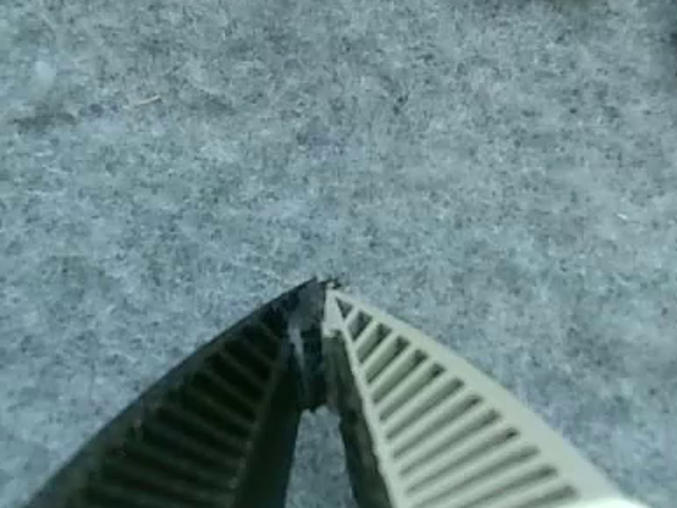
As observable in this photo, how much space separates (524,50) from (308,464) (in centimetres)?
7.9

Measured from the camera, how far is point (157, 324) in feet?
0.45

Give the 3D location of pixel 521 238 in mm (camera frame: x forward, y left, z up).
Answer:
(130, -30, 3)

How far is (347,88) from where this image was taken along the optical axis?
0.14m

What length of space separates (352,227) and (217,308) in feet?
0.09

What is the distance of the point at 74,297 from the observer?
13.6 cm

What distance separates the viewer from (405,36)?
0.440 ft

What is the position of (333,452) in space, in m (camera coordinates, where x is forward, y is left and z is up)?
(0.135, 0.001, -0.033)

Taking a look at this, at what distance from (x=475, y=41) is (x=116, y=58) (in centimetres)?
6.2

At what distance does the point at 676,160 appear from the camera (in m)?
0.13

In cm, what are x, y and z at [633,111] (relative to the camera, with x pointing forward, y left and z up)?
(13.2, -5.0, 2.4)

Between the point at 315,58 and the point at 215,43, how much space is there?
0.059 ft

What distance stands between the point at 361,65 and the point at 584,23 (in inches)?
1.52

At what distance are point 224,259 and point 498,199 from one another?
47mm

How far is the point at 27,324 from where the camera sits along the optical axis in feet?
0.45

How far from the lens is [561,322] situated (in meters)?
0.13

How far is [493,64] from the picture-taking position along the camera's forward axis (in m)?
0.13

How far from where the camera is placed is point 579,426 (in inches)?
5.16
